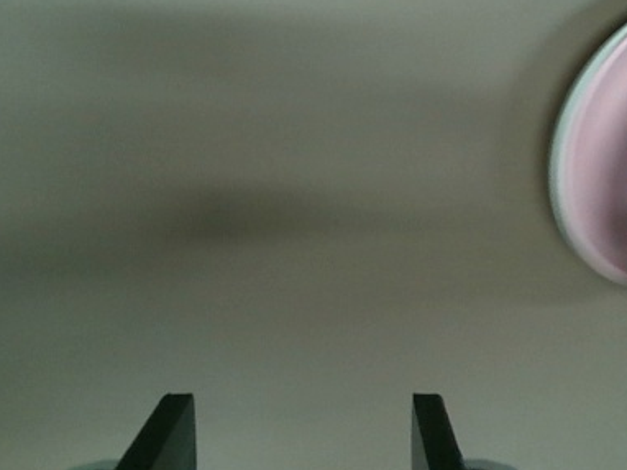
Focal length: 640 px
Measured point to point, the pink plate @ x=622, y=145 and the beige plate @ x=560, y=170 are 4.9 cm apart.
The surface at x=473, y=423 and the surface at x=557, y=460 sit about 9.9 cm from each other.
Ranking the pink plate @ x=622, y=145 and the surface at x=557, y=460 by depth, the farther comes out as the surface at x=557, y=460.
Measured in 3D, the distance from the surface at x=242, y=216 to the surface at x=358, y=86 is 10.2 cm.
